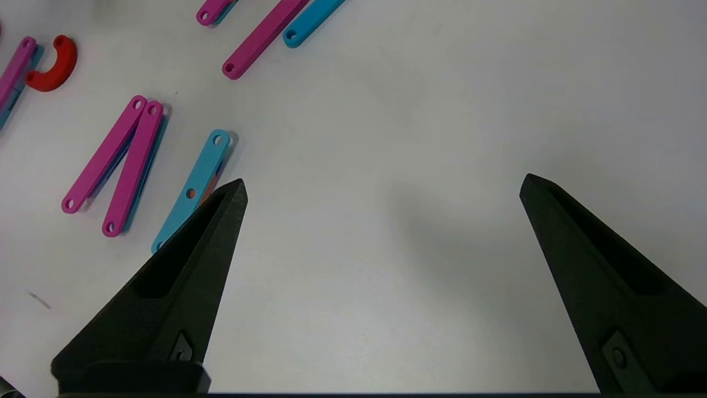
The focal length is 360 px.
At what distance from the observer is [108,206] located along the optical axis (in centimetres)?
33.5

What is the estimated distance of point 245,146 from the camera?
31.0cm

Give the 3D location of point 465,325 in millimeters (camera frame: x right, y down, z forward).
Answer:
(72, 80, 236)

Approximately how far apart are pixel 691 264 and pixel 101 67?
1.731 feet

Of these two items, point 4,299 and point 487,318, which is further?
point 4,299

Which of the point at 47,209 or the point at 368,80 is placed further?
the point at 47,209

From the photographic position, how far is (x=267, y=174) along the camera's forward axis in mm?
298

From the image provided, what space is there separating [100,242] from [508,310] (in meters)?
0.349

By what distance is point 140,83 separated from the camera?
0.357 m

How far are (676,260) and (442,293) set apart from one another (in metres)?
0.140

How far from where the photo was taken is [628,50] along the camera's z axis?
0.249 m

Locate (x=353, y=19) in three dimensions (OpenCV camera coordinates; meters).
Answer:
(-0.003, -0.160, 0.310)

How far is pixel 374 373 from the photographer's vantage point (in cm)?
24.3

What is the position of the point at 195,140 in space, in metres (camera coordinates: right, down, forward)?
(-0.145, -0.057, 0.324)

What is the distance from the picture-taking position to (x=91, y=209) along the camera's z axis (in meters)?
0.339

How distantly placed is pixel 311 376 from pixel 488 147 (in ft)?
0.676

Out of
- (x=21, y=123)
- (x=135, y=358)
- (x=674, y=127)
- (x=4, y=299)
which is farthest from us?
(x=21, y=123)

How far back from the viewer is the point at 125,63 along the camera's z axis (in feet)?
1.209

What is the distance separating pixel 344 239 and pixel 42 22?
45.2 centimetres

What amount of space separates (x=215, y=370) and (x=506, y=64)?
0.319 meters

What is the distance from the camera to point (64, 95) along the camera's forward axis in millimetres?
382

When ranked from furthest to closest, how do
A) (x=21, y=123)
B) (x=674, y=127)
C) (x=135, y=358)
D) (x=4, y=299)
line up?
1. (x=21, y=123)
2. (x=4, y=299)
3. (x=674, y=127)
4. (x=135, y=358)

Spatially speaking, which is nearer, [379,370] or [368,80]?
[379,370]
